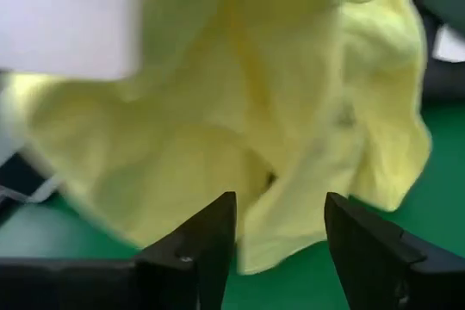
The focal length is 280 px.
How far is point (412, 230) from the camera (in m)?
0.23
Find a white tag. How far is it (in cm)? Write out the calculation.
Pixel: (455, 50)
Endpoints: (448, 61), (463, 37)
Size in pixels = √((463 − 448)² + (61 − 37)²) = 28 px
True size ≈ 2.7 cm
Depth = focal length × true size ÷ size in pixels = 280 × 2.7 ÷ 28 = 27.0 cm
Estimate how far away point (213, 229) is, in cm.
7.4
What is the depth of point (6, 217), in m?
0.42
